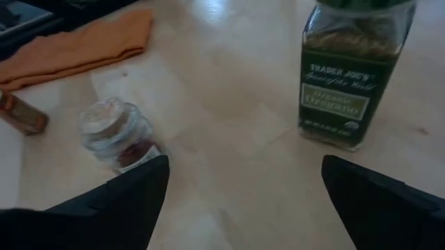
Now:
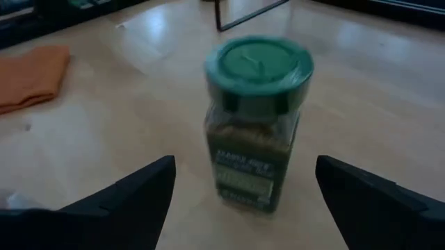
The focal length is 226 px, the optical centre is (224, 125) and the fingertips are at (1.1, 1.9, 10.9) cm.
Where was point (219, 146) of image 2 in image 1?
[313, 61]
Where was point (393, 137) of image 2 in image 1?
out of view
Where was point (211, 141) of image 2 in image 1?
[306, 53]
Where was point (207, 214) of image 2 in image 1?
[285, 146]
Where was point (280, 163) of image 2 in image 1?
[385, 69]
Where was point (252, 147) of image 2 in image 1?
[353, 53]
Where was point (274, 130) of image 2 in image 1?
[382, 33]
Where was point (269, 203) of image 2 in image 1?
[358, 128]
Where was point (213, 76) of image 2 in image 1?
out of view
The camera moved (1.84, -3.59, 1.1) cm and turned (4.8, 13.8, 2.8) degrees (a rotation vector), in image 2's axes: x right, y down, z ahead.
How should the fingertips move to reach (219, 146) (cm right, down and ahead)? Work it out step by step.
Same point in image 1: (313, 61)
Lens distortion: small
Without the rotation = (313, 61) rotated by (-4.8, -13.8, -2.8) degrees = (251, 82)
Shift in y = 82 - 146 = -64 px
Pixels from centre = 82 - 125 = -43 px
Depth = (focal length * move down - pixels from centre * move ahead) / shift = (226 * (-3.59) - (-43) * 1.1) / (-64) = (-811.34 - (-47.3)) / (-64) = -764.04 / (-64) = 11.9 cm
Right of the camera = (x - centre x) * depth / focal length = (219 - 224) * 11.9 / 226 = -0.3 cm
Down from the camera = (y - centre y) * depth / focal length = (146 - 125) * 11.9 / 226 = 1.1 cm
From the fingertips = (right, down, depth) - fingertips = (-0.3, 1.1, 11.9) - (1.1, 1.9, 10.9) = (-1.4, -0.8, 1.0) cm
Would the fingertips close on that exact spot? maybe
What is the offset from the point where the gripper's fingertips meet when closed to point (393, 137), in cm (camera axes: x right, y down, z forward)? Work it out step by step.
Same point in image 1: out of view, so can't triangulate
Depth by eye ≈ 19.6 cm
Right of the camera ≈ 14.8 cm
Down from the camera ≈ 1.1 cm
From the fingertips = (right, down, depth) - fingertips = (14.8, 1.1, 19.6) - (1.1, 1.9, 10.9) = (13.7, -0.8, 8.7) cm
Would the fingertips close on that exact spot? no
